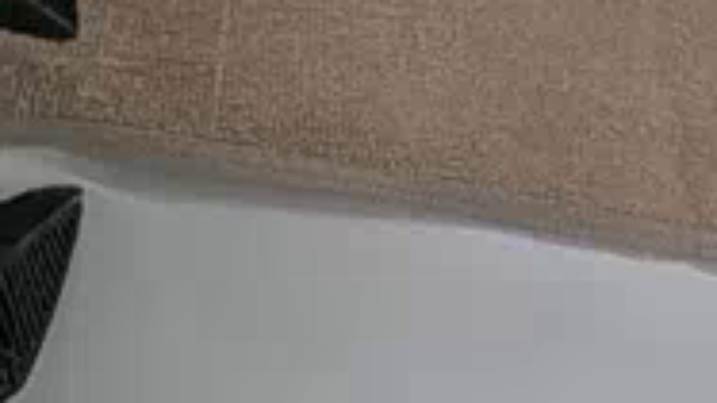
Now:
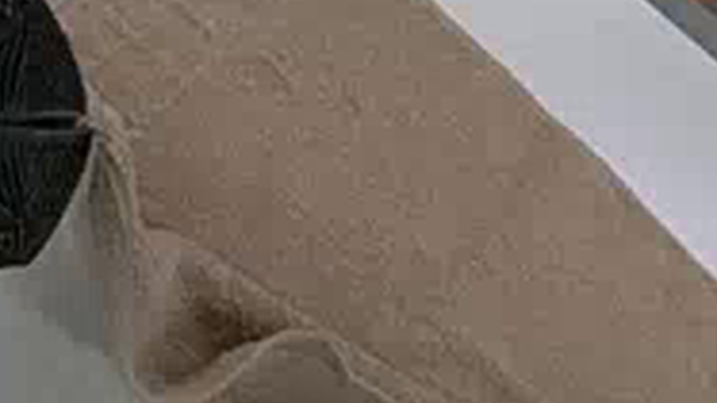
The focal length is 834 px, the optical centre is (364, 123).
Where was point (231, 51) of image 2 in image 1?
out of view
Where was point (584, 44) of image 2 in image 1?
out of view
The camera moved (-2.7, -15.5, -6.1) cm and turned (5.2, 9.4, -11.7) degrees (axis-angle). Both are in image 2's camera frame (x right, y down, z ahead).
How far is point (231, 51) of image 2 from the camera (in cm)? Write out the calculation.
Same point in image 1: out of view, so can't triangulate
Depth: about 37.1 cm
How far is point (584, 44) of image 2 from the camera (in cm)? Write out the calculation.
Same point in image 1: out of view, so can't triangulate
Depth: about 52.6 cm
